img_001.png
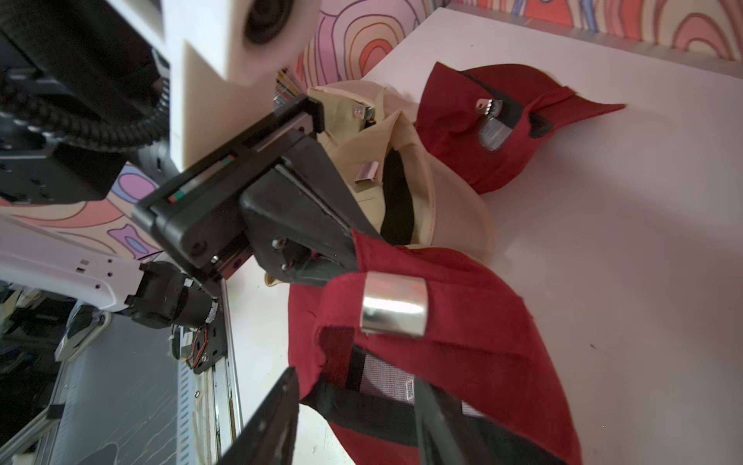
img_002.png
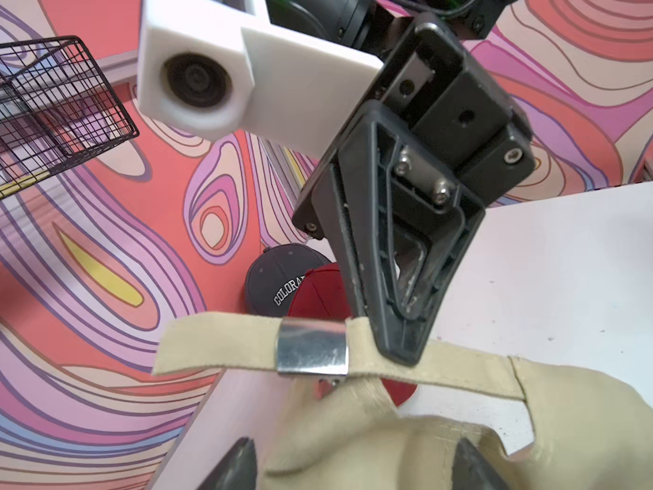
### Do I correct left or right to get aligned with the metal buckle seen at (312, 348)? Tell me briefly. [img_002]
Confirmed: left.

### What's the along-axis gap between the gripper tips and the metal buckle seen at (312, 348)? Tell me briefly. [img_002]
About 13mm.

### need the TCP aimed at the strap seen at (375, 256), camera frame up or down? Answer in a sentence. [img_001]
It has to go up to point at the strap seen at (375, 256).

